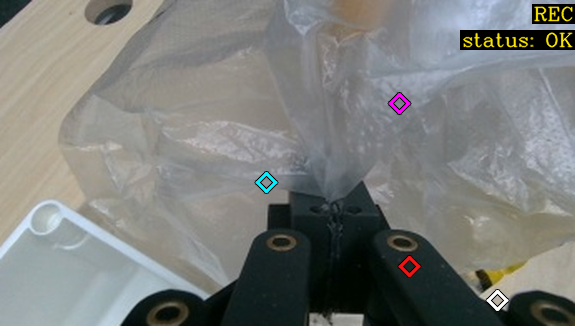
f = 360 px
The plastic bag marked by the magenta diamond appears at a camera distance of 4.0 inches.
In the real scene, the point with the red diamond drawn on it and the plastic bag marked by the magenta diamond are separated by 2.0 inches, point to point.
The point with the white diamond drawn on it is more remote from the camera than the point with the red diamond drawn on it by 6.4 inches.
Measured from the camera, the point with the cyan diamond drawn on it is 4.2 inches away.
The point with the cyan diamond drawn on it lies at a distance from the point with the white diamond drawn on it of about 8.0 inches.
